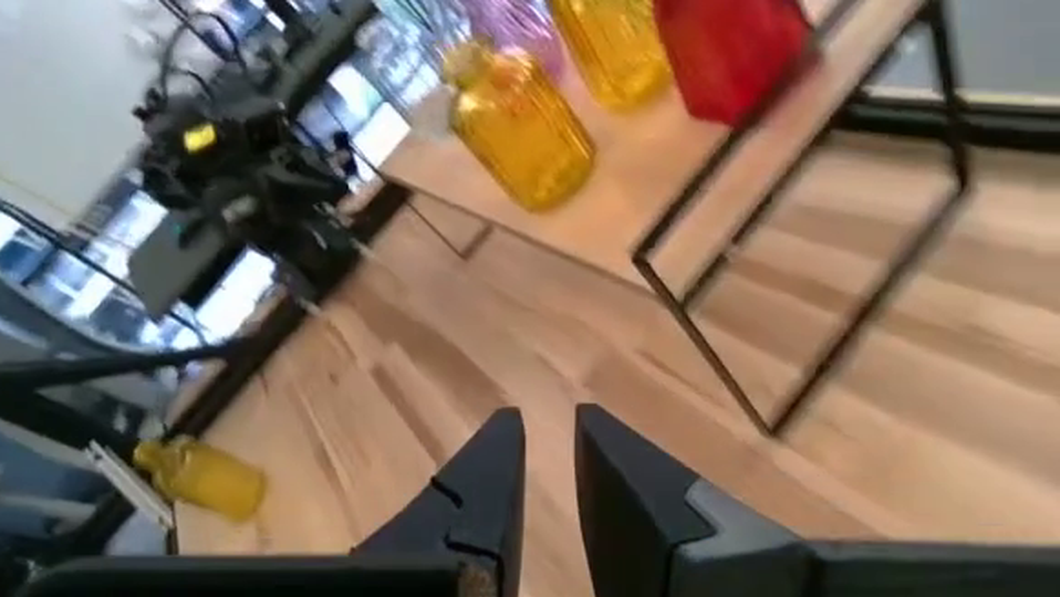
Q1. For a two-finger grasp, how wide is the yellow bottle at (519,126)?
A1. 0.057 metres

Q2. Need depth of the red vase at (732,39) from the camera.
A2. 0.271 metres

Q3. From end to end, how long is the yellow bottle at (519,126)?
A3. 0.103 metres

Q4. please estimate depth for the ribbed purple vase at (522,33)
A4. 0.422 metres

